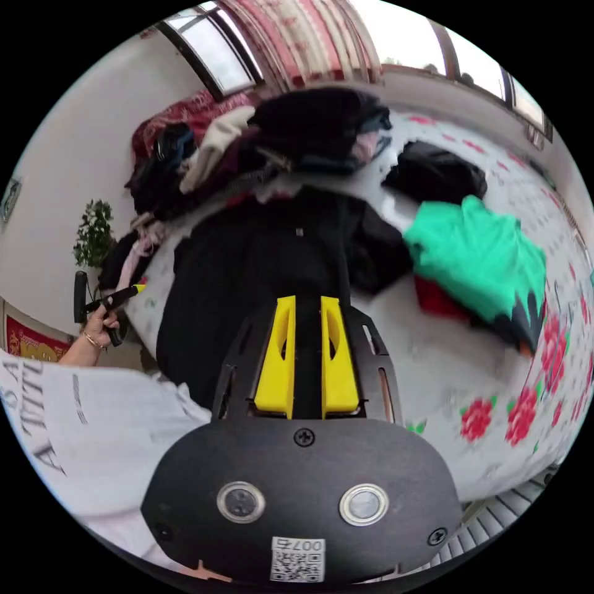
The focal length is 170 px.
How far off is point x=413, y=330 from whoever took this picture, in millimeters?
Somewhere near 234 mm.
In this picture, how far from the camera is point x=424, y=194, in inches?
Point x=424, y=194 sits about 11.4 in away.
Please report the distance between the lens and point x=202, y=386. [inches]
Maybe 11.9 in.
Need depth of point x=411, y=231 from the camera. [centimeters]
Around 21.7 cm.
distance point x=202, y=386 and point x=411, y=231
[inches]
I get 18.4 in.
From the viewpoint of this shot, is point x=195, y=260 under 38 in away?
yes
